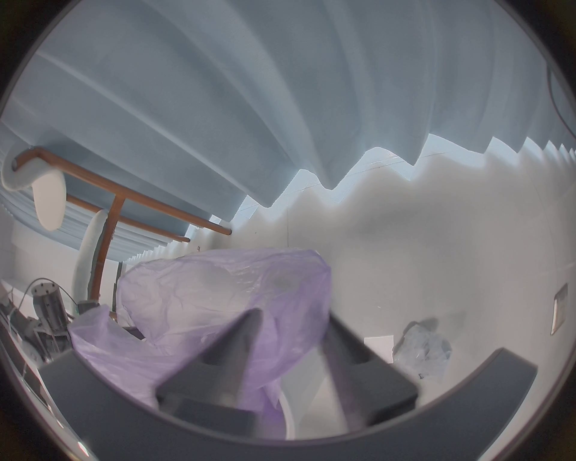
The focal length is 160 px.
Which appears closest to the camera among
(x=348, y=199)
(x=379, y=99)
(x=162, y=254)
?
(x=379, y=99)

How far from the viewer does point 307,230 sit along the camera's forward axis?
0.440 metres

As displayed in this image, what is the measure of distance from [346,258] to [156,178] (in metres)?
0.547

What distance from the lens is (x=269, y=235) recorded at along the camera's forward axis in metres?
0.503

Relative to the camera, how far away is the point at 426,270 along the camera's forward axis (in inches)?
10.13

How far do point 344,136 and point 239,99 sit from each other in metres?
0.231

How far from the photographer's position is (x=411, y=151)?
0.902 ft

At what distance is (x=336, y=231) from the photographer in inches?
15.55

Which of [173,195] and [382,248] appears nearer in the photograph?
[382,248]

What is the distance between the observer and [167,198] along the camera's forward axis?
0.424 meters

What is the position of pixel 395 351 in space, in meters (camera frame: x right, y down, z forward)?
(0.222, 0.248, 0.230)

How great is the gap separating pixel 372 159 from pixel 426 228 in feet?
0.803

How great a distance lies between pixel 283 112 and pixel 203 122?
0.158 m

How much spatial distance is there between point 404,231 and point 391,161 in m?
0.209

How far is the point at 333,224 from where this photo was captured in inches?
15.98

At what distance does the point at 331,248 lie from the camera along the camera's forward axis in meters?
0.387

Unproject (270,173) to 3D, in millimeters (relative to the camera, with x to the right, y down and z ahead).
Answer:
(-45, -158, 409)

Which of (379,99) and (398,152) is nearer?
(379,99)

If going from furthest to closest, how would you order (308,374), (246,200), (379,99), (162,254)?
1. (162,254)
2. (246,200)
3. (308,374)
4. (379,99)

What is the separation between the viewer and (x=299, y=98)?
0.597 feet

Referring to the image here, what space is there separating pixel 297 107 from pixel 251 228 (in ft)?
1.409

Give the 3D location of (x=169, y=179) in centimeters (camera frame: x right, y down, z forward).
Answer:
(-33.4, -14.5, 36.3)

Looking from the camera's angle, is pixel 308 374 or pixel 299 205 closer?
pixel 308 374
